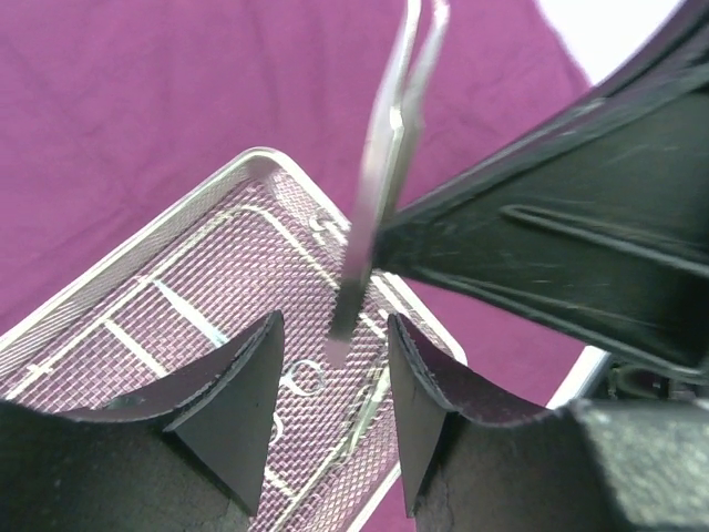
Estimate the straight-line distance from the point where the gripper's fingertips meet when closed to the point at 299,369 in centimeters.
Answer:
23.2

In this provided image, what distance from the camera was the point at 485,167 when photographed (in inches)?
4.45

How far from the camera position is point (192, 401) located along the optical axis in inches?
2.93

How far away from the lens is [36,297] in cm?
30.6

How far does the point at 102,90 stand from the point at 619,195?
15.00 inches

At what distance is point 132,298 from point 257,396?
26.0 cm

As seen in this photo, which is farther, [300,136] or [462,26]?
[462,26]

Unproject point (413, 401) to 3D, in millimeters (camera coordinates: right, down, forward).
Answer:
(13, 28, 93)

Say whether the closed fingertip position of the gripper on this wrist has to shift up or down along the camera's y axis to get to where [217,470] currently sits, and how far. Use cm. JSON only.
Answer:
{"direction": "down", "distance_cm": 1.9}

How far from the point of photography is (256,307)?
1.189 ft

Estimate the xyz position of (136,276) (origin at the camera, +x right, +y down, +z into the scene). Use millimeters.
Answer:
(-164, 4, 329)

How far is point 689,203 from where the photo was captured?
9.5 centimetres

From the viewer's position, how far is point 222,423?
81 mm

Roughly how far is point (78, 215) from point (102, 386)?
0.128 metres

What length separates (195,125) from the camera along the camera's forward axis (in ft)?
1.209

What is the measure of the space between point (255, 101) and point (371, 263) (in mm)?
327

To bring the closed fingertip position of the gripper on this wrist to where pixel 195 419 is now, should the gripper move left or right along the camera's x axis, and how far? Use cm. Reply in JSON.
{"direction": "left", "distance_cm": 1.9}

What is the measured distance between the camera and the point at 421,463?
0.082 meters

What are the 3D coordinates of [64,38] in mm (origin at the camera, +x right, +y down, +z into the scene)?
(-227, -184, 340)

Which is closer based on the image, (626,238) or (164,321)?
(626,238)

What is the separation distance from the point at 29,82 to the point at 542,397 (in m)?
0.548

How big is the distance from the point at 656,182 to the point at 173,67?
1.261 feet

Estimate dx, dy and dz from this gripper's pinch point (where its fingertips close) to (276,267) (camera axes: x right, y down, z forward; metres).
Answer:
(-0.060, -0.020, 0.225)

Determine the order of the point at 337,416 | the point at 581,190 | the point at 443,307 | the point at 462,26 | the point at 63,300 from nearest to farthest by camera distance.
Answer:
the point at 581,190 → the point at 63,300 → the point at 337,416 → the point at 443,307 → the point at 462,26

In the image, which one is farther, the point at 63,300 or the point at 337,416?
the point at 337,416

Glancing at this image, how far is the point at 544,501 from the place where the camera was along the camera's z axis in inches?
1.52

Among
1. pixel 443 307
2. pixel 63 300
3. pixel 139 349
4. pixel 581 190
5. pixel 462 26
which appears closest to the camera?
pixel 581 190
